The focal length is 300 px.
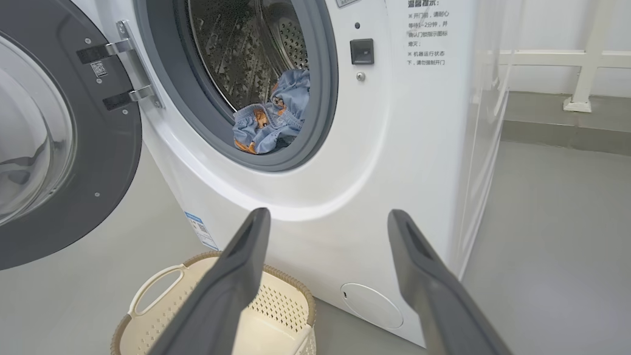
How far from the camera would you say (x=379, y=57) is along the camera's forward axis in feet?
0.816

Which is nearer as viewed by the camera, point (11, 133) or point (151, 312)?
point (11, 133)

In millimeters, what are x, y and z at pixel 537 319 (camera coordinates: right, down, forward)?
(328, 210, 435)

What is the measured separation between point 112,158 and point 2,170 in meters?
0.127

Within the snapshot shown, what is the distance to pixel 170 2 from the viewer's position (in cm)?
40.2

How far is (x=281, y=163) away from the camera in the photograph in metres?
0.404

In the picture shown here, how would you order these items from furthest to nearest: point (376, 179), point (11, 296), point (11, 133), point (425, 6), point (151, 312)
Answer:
point (11, 296) > point (151, 312) > point (11, 133) > point (376, 179) > point (425, 6)

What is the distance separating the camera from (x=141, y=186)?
3.460 feet

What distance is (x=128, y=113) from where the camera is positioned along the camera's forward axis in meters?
0.463

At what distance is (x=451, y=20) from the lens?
0.192 m

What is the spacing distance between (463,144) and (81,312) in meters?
0.780

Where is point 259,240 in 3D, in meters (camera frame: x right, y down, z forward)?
(-0.016, 0.018, 0.089)

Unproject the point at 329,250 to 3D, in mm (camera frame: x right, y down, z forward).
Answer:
(20, 99, 414)

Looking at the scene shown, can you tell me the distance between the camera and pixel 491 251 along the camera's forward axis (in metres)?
0.550

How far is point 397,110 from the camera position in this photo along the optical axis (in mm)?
249

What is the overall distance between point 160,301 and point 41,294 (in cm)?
45.0

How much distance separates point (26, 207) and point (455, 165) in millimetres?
553

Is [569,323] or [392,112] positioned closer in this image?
[392,112]

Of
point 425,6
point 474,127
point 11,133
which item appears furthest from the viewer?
point 11,133

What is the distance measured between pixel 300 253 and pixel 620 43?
0.958 meters

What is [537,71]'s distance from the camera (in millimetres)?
810

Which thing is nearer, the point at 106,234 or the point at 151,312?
the point at 151,312

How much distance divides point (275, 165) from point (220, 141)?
110mm
